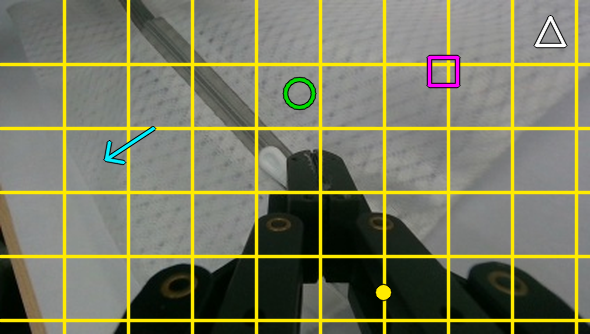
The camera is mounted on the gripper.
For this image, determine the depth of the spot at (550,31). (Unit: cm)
Approx. 13.1cm.
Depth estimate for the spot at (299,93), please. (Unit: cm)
Approx. 14.1cm.
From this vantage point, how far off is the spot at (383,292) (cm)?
Approx. 5.4cm.
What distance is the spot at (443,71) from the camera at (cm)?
Approx. 13.0cm.
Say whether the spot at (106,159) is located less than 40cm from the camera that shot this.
Yes.
